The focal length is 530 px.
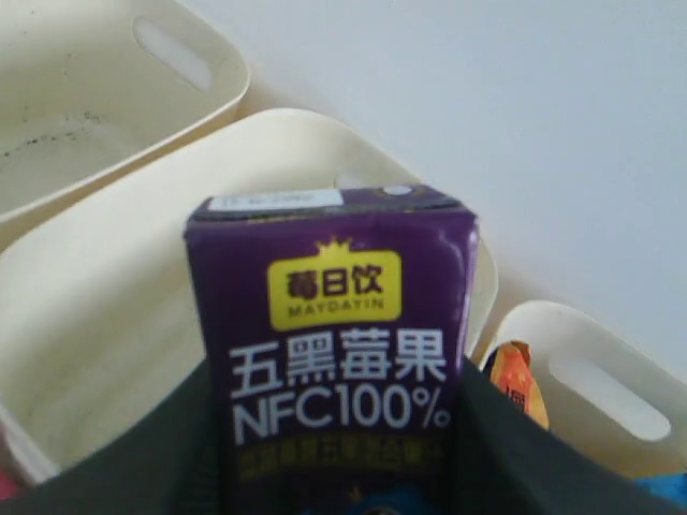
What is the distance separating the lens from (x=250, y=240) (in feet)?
0.24

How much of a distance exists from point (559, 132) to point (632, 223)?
0.07m

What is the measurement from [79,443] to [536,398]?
9.71 inches

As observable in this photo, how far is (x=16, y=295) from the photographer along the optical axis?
9.66 inches

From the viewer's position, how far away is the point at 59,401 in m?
0.30

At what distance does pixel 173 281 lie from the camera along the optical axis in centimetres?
36.2

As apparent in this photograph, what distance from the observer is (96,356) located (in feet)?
1.05

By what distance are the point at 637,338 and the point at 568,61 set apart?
17.5cm

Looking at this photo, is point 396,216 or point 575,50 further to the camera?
point 575,50

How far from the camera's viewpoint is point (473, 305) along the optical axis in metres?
0.29

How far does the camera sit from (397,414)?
82 mm

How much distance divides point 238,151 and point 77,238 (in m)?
0.11

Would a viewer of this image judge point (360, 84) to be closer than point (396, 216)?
No

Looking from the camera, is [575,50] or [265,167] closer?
[575,50]

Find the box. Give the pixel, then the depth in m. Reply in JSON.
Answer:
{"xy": [329, 247], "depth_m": 0.075}

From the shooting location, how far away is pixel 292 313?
0.252ft

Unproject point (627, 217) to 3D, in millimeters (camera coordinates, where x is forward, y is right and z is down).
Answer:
(297, 159, -10)

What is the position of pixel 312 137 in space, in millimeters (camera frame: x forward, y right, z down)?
(362, -20, -67)
